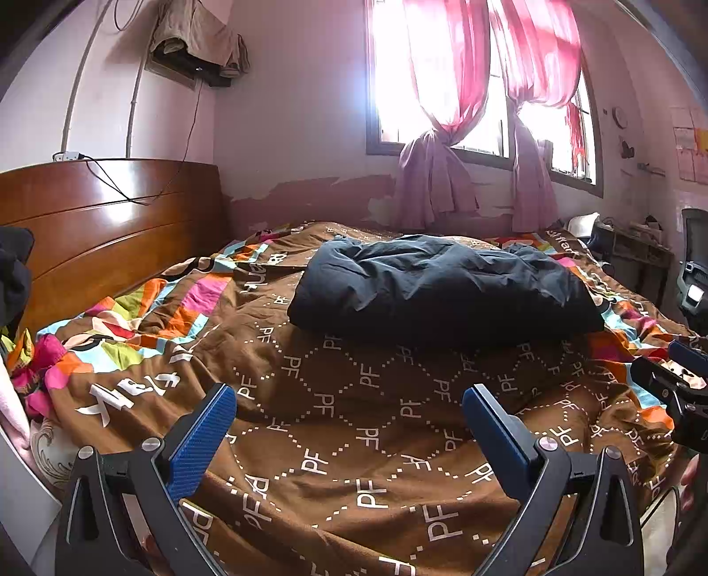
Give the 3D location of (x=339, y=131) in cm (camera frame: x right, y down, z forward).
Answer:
(-6.7, -108.2, 142.4)

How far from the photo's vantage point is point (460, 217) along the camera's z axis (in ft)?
4.965

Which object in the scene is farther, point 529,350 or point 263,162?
point 263,162

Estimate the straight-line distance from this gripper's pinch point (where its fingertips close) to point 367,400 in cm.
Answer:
21.2

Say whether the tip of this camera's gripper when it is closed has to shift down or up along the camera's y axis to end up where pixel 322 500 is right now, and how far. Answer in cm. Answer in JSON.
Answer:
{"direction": "down", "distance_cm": 13.6}

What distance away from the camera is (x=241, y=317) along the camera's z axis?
44.4cm

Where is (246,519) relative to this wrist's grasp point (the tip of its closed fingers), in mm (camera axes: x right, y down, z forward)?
(-81, 129, 22)

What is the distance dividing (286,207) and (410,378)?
1.528 meters

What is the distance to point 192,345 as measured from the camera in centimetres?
46.7

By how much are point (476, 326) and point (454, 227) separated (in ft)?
4.468

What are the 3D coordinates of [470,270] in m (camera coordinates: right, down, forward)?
(0.182, -0.057, 0.384)

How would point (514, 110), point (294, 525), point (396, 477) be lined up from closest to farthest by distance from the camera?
point (294, 525), point (396, 477), point (514, 110)

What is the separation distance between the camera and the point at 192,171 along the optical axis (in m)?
1.081

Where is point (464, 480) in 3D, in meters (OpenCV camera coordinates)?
(0.106, 0.160, 0.198)

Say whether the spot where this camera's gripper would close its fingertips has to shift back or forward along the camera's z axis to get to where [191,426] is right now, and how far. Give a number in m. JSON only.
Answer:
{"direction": "back", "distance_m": 0.052}

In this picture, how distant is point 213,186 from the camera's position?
132.7cm

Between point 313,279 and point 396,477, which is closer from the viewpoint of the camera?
point 396,477

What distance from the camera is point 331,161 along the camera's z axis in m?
1.496

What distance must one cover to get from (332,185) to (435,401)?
151.4cm

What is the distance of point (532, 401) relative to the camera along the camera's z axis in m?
0.302

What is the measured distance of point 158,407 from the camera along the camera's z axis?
0.241m

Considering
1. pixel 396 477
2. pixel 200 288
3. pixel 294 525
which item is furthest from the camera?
pixel 200 288

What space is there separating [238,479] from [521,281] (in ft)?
1.488

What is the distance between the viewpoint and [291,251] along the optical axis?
3.169 feet

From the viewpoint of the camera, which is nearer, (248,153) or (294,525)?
(294,525)

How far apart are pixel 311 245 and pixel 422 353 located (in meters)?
0.799

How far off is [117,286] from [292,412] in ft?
2.555
